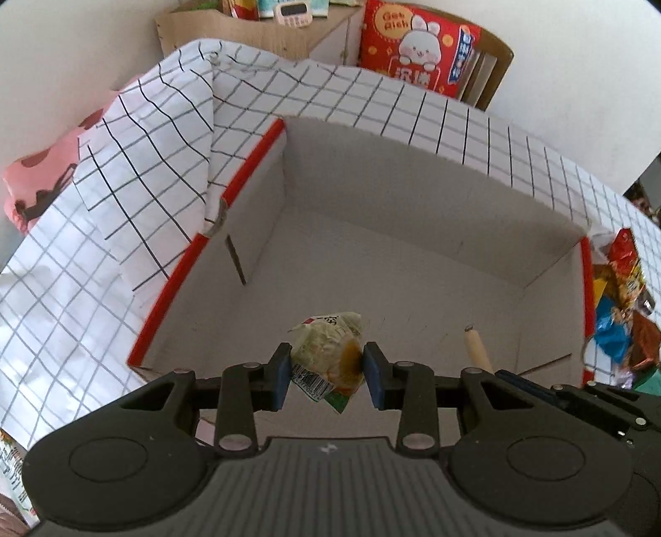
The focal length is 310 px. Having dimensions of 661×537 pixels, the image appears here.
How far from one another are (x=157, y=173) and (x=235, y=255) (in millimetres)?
197

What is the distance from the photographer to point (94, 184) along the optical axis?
0.29m

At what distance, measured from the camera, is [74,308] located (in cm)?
23.6

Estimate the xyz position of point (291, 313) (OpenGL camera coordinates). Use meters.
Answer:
(-0.033, -0.038, -0.261)

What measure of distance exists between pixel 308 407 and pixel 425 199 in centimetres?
19.4

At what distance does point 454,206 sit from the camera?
0.24 metres

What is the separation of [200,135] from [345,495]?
0.41m

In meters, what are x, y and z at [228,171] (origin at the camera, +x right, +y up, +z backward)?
(-0.117, 0.112, -0.334)

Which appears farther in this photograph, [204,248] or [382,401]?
[204,248]

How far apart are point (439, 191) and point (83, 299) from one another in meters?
0.35

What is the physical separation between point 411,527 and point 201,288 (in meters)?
0.18

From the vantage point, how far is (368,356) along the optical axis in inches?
4.88

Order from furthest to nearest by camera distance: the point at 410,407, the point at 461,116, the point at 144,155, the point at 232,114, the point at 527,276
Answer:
the point at 461,116 → the point at 232,114 → the point at 144,155 → the point at 527,276 → the point at 410,407

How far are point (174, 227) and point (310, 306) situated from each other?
0.16 metres

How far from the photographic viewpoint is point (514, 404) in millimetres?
71

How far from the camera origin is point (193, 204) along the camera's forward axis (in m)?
0.30

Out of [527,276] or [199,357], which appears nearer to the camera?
[199,357]

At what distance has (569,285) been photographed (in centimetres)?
20.6

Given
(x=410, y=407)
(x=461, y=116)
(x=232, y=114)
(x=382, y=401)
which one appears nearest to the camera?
(x=410, y=407)

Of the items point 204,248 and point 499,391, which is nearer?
point 499,391

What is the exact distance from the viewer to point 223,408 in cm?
7.2

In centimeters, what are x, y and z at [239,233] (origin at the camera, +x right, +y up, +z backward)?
(-6.5, 2.5, -21.8)

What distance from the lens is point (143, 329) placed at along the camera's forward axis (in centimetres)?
14.2
